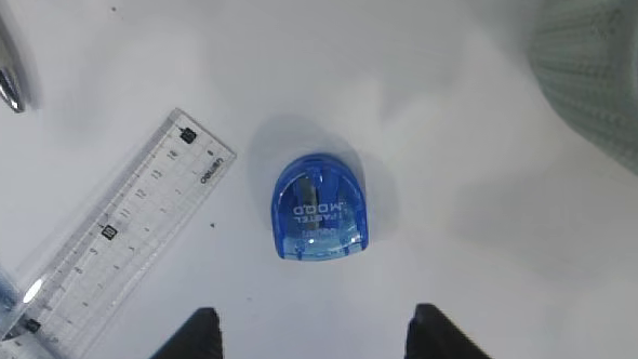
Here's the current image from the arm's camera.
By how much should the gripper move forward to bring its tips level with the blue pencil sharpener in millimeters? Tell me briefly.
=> Approx. 80 mm.
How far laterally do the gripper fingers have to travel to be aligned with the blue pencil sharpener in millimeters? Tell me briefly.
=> Maybe 5 mm right.
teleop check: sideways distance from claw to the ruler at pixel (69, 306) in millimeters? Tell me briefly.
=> 99 mm left, approximately.
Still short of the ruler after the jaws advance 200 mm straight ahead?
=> no
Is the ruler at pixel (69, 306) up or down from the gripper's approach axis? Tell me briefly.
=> Move down.
